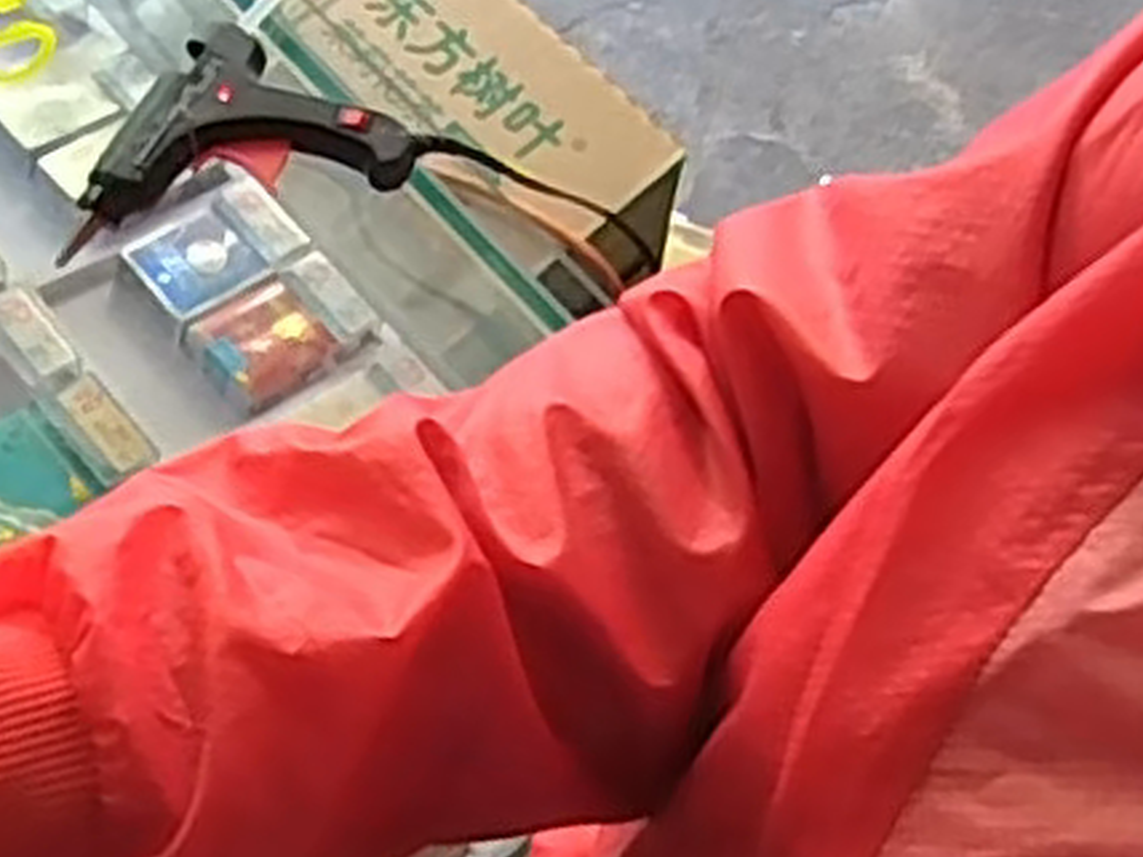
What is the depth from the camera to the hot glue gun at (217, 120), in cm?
61.3
